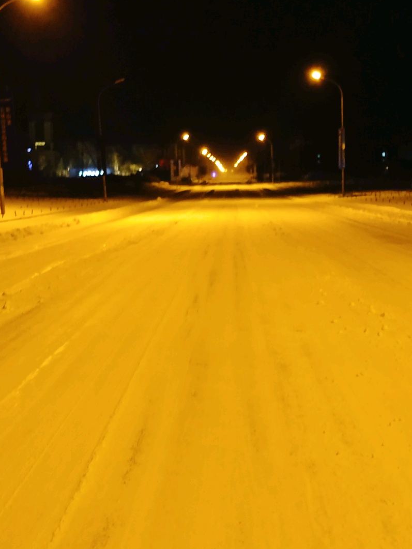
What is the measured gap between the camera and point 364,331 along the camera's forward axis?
8145 millimetres

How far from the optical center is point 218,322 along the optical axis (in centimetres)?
886

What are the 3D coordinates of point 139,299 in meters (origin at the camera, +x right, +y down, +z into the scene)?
(-0.99, 0.36, 10.52)

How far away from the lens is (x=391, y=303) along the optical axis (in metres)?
9.63

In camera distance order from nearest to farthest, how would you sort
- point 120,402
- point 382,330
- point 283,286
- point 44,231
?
point 120,402 → point 382,330 → point 283,286 → point 44,231

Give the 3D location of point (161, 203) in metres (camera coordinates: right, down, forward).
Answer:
(-2.83, -4.46, 44.50)

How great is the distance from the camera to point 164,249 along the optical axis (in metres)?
17.2

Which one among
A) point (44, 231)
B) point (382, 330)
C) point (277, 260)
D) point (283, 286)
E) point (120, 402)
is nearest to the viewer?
point (120, 402)

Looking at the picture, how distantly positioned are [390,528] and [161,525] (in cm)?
122

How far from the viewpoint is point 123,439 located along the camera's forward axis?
5.10 metres

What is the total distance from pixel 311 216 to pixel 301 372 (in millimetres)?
22076

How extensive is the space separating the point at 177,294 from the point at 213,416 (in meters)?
5.44

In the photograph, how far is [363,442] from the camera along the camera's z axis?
4.95 m

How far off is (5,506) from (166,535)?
1.03m

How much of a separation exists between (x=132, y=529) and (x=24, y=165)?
78791 mm

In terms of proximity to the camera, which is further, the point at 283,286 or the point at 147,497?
the point at 283,286

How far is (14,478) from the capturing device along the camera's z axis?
452 cm

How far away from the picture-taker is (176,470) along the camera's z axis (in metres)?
4.58

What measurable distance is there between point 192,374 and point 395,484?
2685 millimetres

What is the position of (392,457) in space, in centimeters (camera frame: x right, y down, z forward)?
(123, 120, 470)

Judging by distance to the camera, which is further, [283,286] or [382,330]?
[283,286]

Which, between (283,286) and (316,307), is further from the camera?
(283,286)

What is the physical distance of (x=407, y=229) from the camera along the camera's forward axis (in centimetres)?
2128
